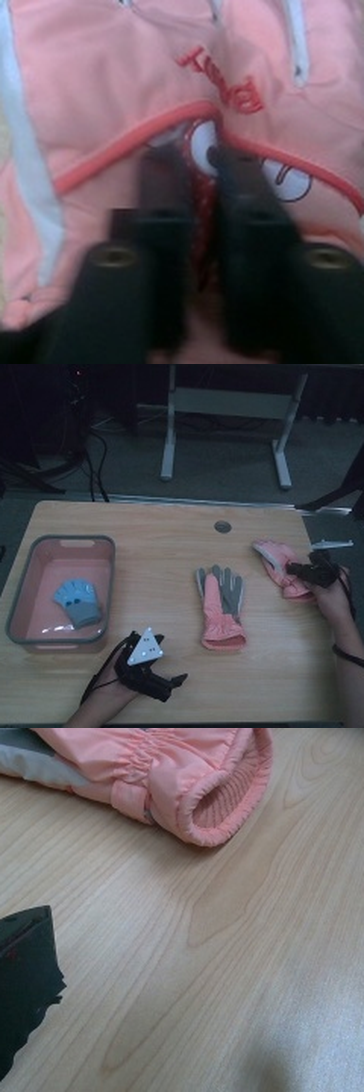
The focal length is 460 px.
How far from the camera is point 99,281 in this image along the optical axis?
0.216 ft

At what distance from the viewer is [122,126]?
100mm

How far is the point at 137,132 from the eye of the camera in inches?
3.92

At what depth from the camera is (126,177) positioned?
0.10m

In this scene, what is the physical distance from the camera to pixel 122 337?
5.5cm

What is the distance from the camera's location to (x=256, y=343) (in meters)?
0.08

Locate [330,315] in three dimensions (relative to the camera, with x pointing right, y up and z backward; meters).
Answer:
(0.019, -0.017, -0.060)

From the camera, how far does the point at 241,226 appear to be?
7.6 cm

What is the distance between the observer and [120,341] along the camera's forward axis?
5.5 cm

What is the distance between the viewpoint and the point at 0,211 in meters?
0.13

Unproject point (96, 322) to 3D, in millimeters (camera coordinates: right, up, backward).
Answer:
(-11, -18, -58)

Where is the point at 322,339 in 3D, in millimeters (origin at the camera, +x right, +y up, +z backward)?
(17, -19, -59)
